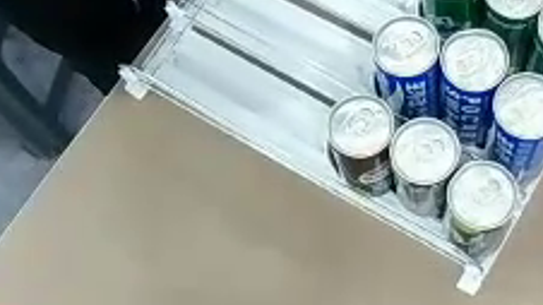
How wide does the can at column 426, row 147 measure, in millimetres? 46 millimetres
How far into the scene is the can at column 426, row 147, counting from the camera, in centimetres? 62.8 centimetres
